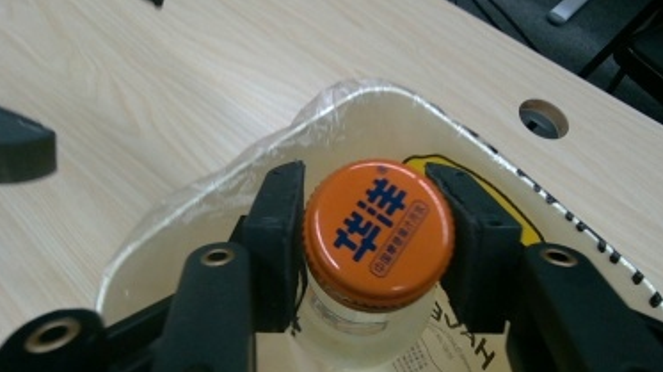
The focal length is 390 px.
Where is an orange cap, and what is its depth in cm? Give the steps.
Pixel: (379, 223)
Endpoints: (304, 235), (454, 235)
Size in pixels = 454 - 304 = 150 px
Real size ~ 2.9 cm
Distance = focal length * real size / size in pixels = 390 * 2.9 / 150 = 7.5 cm
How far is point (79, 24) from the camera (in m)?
0.38
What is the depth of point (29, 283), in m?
0.26
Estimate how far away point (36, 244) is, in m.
0.27
